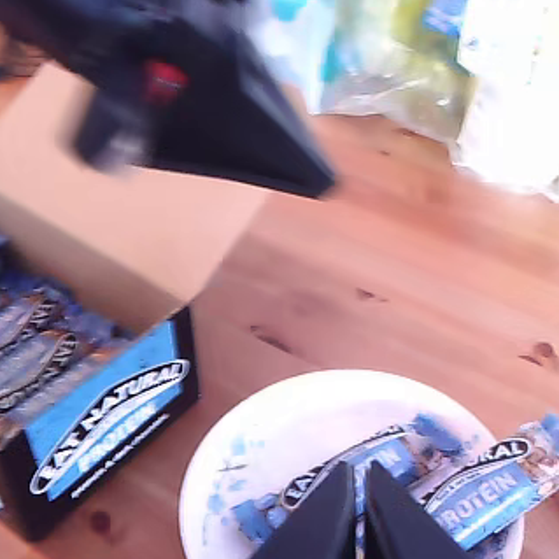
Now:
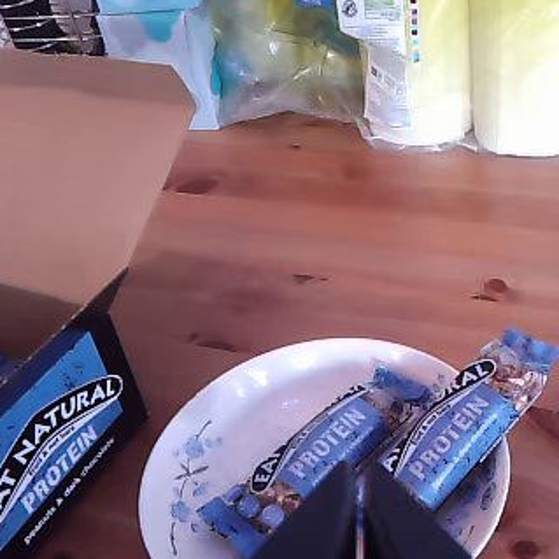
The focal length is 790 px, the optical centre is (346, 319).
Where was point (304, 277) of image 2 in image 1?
[367, 294]
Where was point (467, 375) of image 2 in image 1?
[501, 449]
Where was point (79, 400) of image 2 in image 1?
[147, 379]
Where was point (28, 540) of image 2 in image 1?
[75, 495]
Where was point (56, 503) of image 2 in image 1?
[106, 465]
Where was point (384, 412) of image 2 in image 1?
[416, 457]
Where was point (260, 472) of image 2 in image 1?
[293, 487]
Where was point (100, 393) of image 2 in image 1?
[166, 375]
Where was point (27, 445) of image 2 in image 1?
[94, 414]
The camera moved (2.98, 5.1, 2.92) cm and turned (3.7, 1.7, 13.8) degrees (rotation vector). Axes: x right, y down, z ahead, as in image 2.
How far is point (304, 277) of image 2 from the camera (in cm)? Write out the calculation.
Same point in image 1: (367, 294)
Lens distortion: small
Corrected for the turn = (367, 294) rotated by (-3.7, -1.7, -13.8) degrees = (343, 343)
Parallax in y = 343 - 277 = 66 px
Pixels from centre = 343 - 319 = 24 px
Depth = (focal length * move down - pixels from centre * move ahead) / parallax = (790 * 5.1 - 24 * 2.92) / 66 = (4029 - 70.08) / 66 = 3958.92 / 66 = 60.0 cm
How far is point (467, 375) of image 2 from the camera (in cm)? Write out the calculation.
Same point in image 1: (501, 449)
Lens distortion: small
Corrected for the turn = (501, 449) rotated by (-3.7, -1.7, -13.8) degrees = (511, 462)
Parallax in y = 462 - 375 = 87 px
Pixels from centre = 462 - 319 = 143 px
Depth = (focal length * move down - pixels from centre * move ahead) / parallax = (790 * 5.1 - 143 * 2.92) / 87 = (4029 - 417.56) / 87 = 3611.44 / 87 = 41.5 cm
